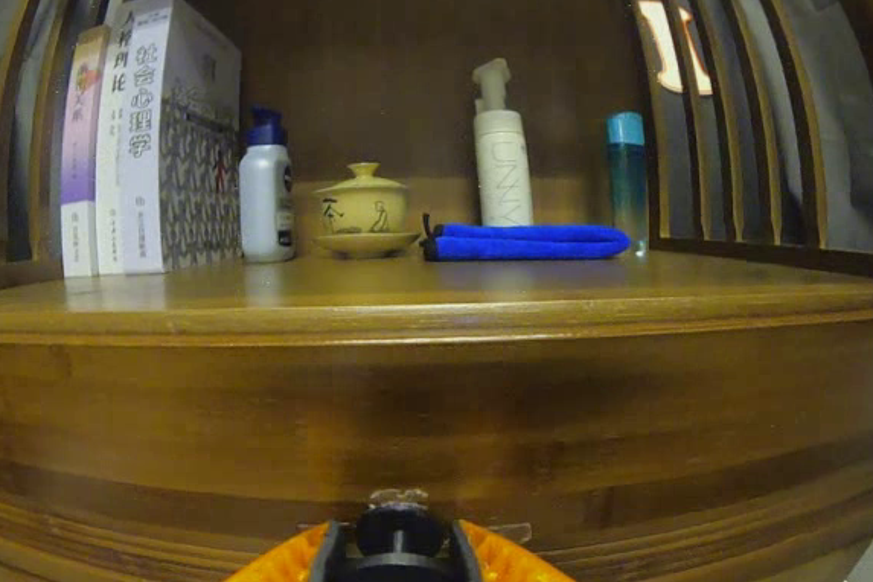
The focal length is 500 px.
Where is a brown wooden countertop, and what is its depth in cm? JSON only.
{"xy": [381, 305], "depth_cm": 14.3}
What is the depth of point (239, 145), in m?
0.46
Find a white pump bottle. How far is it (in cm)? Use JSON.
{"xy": [502, 153], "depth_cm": 38.5}
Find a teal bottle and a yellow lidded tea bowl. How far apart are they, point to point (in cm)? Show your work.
Teal bottle: at (626, 172), depth ~ 37.8 cm
Yellow lidded tea bowl: at (363, 207), depth ~ 36.0 cm
Offset in the image plane ~ 22.7 cm
Depth offset = 37.8 - 36.0 = 1.8 cm
Total distance = sqrt(offset in the image plane**2 + depth offset**2) = sqrt(22.7**2 + 1.8**2) = 22.8 cm
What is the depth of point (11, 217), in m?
0.26
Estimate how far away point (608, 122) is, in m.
0.37
